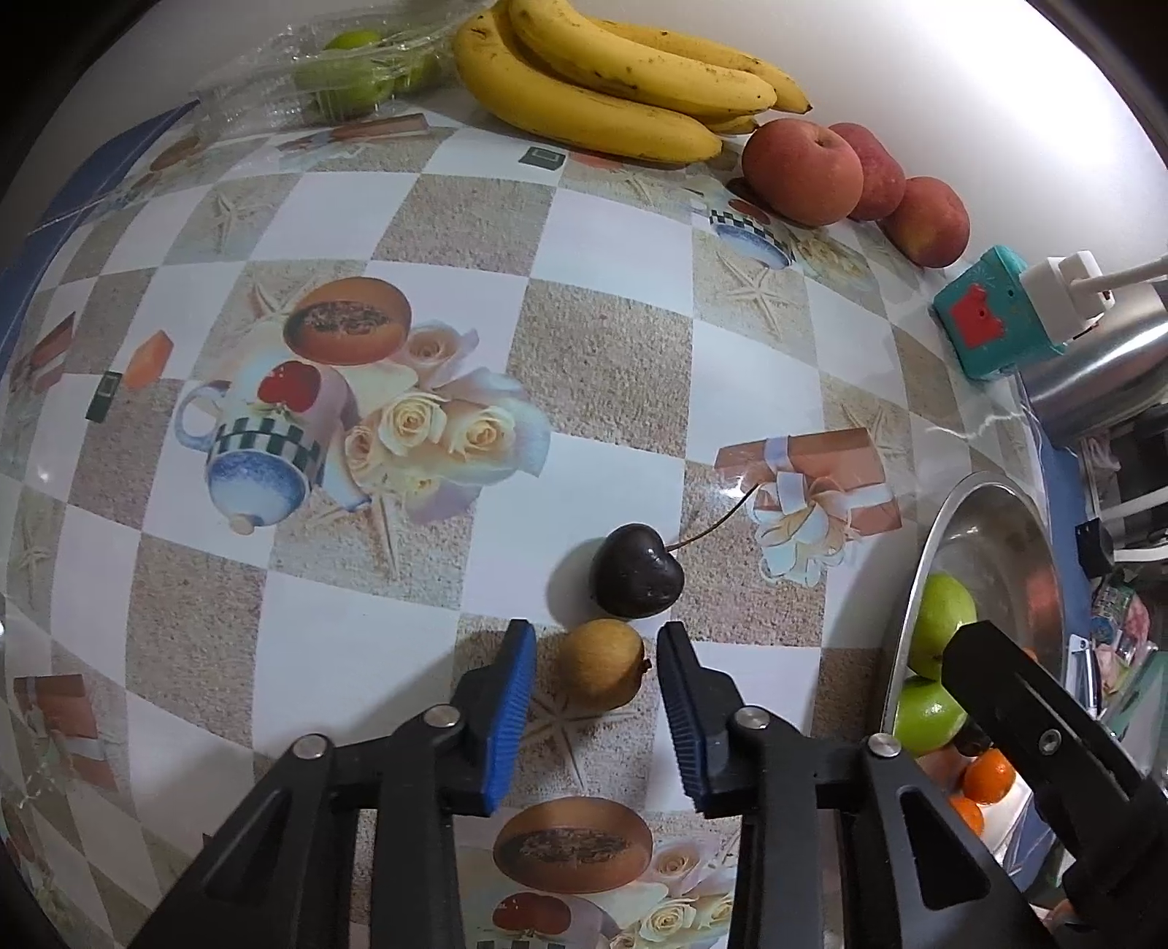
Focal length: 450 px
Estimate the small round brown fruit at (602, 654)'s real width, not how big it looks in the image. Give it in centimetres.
Around 2.4 centimetres.
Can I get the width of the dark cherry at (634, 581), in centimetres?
Around 2.5 centimetres.
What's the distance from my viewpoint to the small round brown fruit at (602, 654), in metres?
Around 0.114 metres.
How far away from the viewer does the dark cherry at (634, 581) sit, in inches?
Around 4.9 inches.
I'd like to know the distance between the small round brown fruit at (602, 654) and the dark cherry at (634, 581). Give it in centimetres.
Around 2.3 centimetres.
